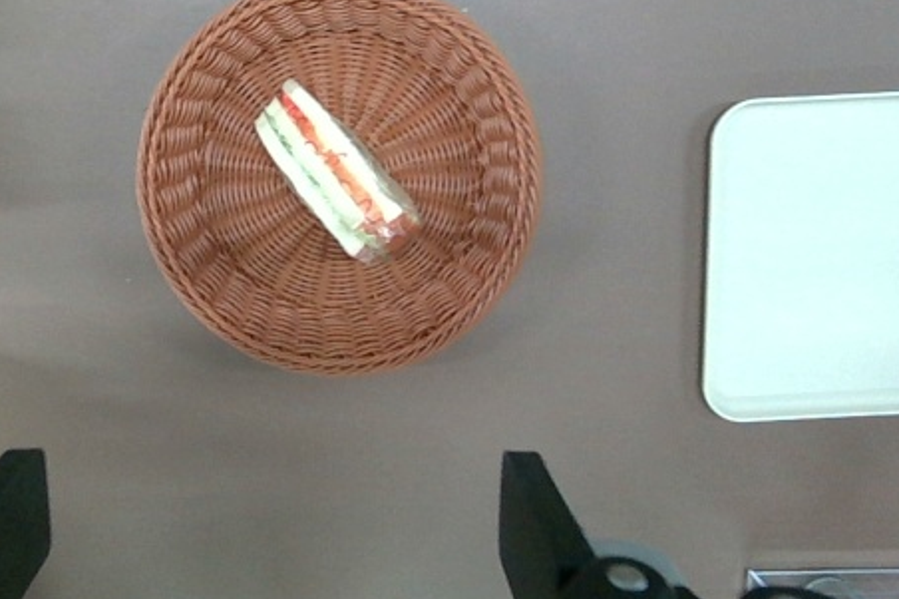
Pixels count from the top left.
fingertip distance (the sandwich at (337, 170)) (cm)	35.8
left or right from the gripper to the wicker basket at (191, 253)	left
approach-axis distance from the jaw tips to the wicker basket at (191, 253) (cm)	42.7
